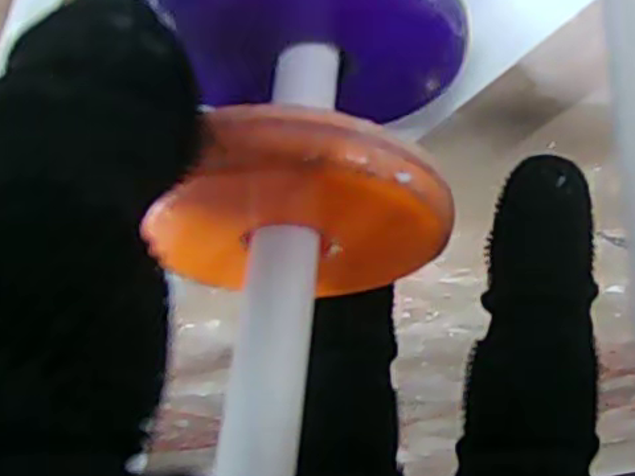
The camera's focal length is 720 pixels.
the point at (x=561, y=370) z-depth: 12.5 centimeters
the point at (x=330, y=128) depth from viewpoint: 10.8 centimeters
the point at (x=11, y=140) vs the point at (x=312, y=128) nearer: The point at (x=11, y=140)
